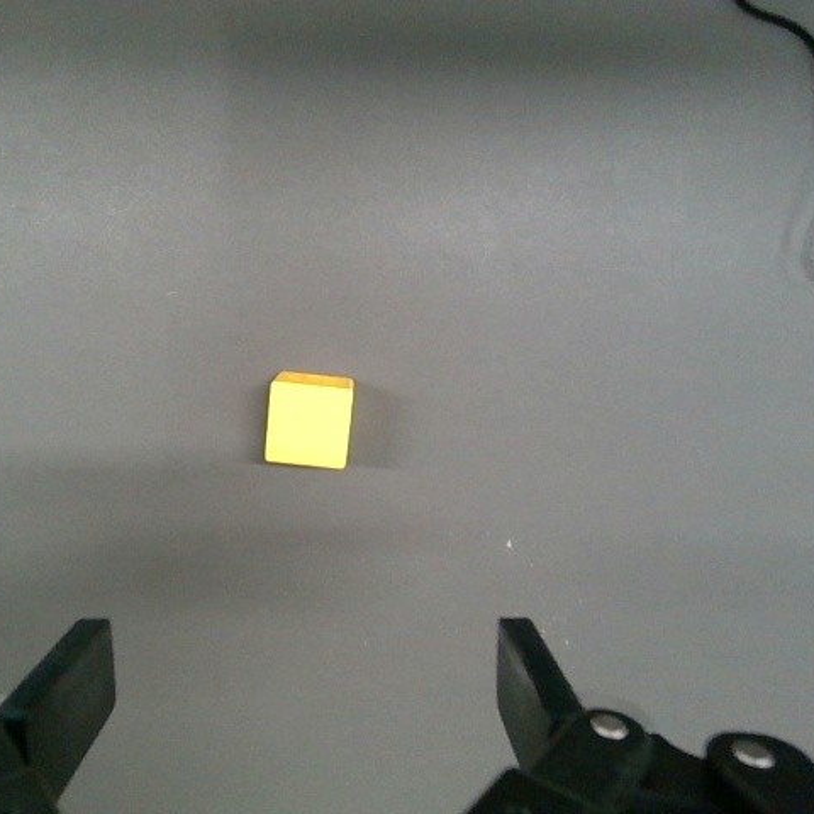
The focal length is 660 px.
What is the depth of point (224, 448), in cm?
45.1
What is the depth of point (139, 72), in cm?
41.1
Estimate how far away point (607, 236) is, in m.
0.424
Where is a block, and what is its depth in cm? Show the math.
Location: (309, 414)
Endpoints: (269, 416), (350, 424)
Size in the image = √((350 − 269)² + (424 − 416)²) = 81 px
Physical size ≈ 4.8 cm
Depth = focal length × physical size ÷ size in the image = 660 × 4.8 ÷ 81 = 39.1 cm
